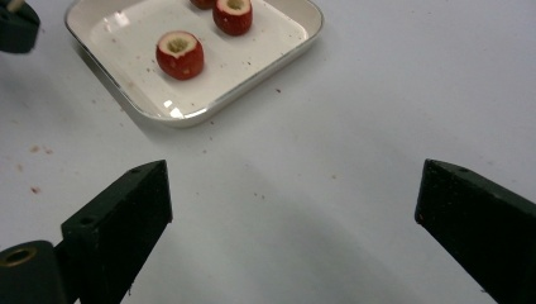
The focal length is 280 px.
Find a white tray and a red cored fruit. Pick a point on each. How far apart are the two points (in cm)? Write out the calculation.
White tray: at (118, 28), depth ≈ 21.5 cm
Red cored fruit: at (180, 47), depth ≈ 18.5 cm
Gap in the image plane ≈ 6.4 cm
Depth gap = 21.5 - 18.5 = 3.0 cm
Total distance = √(gap in the image plane² + depth gap²) = √(6.4² + 3.0²) = 7.1 cm
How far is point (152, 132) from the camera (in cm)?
17.2
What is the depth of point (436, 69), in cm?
20.3
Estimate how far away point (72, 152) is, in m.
0.163
